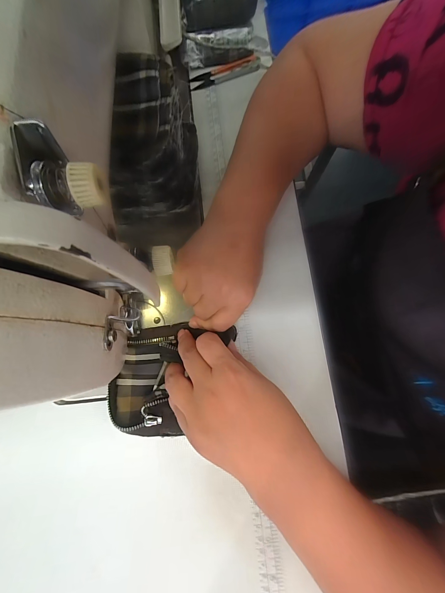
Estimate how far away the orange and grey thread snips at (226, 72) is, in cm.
34.8
